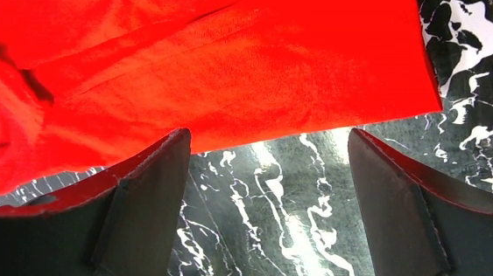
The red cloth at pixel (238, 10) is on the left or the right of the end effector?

Left

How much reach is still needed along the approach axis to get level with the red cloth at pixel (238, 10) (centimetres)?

10.4 cm

